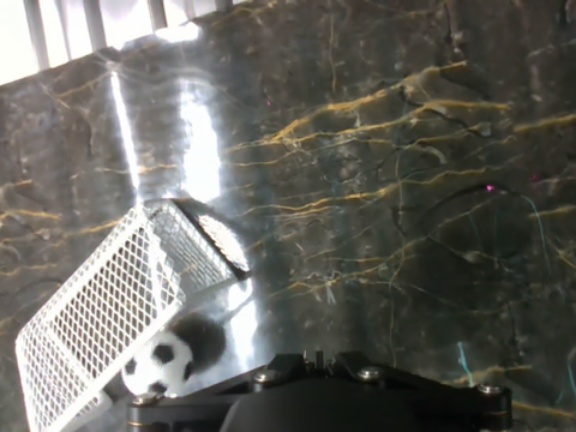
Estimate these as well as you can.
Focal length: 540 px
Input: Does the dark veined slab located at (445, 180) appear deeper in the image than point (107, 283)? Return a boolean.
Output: false
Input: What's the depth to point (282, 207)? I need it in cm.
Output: About 28.5 cm from the camera.
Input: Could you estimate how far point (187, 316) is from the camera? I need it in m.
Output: Depth: 0.307 m.
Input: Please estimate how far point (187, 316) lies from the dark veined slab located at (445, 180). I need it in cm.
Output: Straight line: 15.8 cm.
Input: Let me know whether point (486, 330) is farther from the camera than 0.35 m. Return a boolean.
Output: false
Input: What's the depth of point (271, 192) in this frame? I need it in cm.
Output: About 28.6 cm from the camera.
